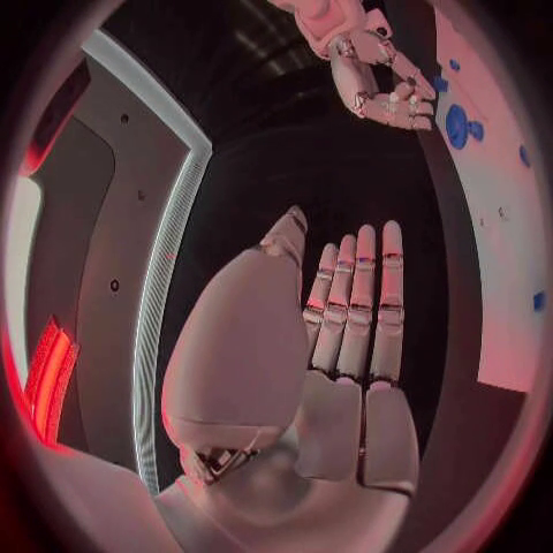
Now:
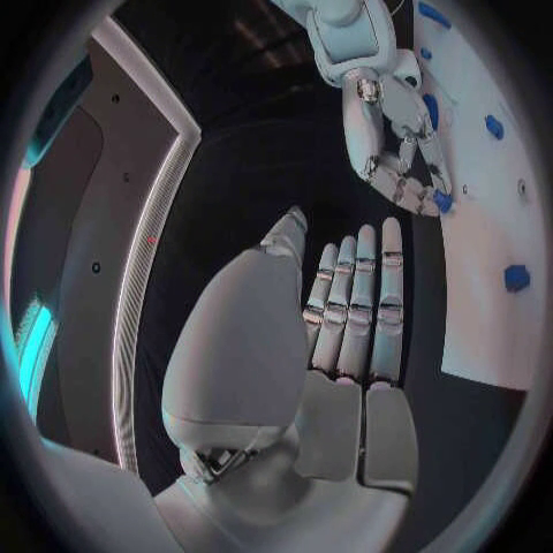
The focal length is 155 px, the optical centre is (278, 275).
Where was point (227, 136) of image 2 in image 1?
[239, 148]
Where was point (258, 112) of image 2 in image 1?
[269, 121]
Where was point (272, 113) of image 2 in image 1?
[283, 121]
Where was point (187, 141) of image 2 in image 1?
[199, 155]
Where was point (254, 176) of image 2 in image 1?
[270, 186]
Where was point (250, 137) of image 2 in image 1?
[263, 147]
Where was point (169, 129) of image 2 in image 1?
[181, 145]
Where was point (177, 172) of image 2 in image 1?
[191, 187]
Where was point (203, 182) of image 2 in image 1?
[218, 196]
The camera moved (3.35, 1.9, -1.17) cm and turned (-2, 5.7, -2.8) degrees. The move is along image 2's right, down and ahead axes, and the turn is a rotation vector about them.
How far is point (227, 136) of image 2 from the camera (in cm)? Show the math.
Same point in image 1: (239, 148)
Lens distortion: too large to triangulate
Estimated depth ≈ 103.5 cm
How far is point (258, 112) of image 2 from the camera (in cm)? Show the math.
Same point in image 1: (269, 121)
Lens distortion: too large to triangulate
Estimated depth ≈ 90.7 cm
